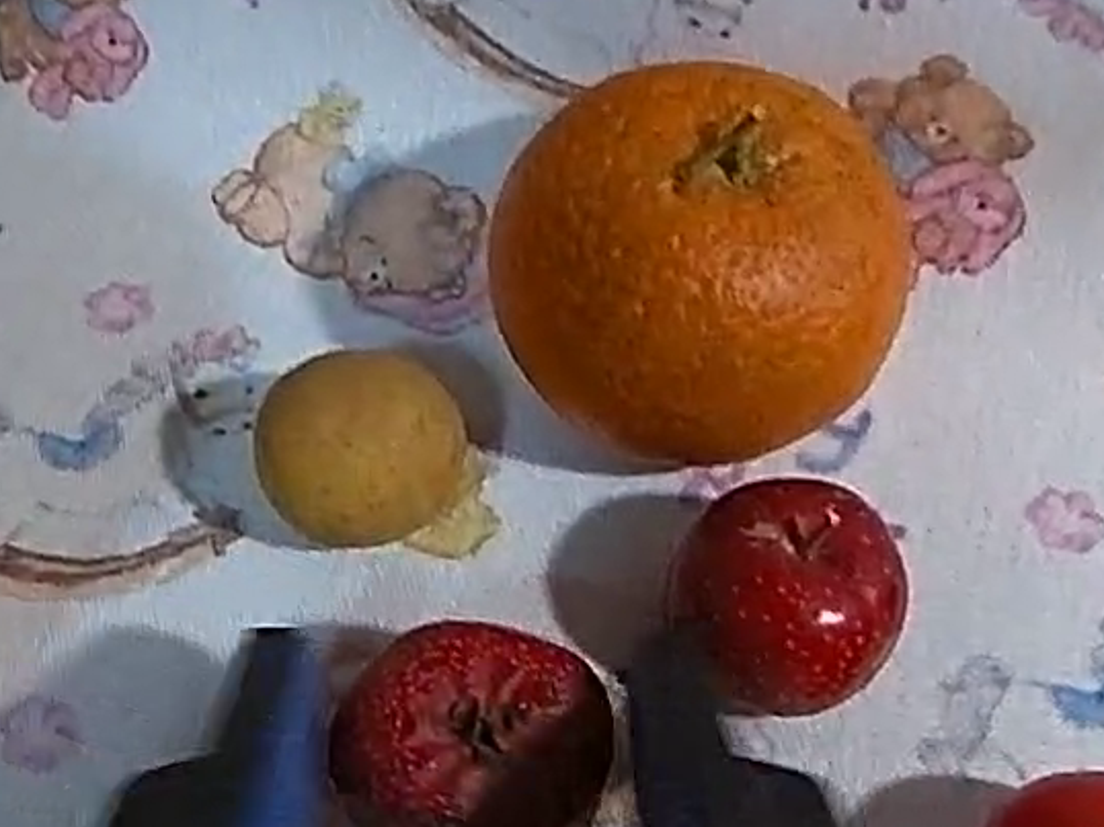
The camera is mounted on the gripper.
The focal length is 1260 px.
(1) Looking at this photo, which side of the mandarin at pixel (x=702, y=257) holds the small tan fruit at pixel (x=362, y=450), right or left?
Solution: left
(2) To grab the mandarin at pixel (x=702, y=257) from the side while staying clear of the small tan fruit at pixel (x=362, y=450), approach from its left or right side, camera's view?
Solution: right
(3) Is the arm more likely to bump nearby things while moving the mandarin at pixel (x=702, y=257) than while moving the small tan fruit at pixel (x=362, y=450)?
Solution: yes
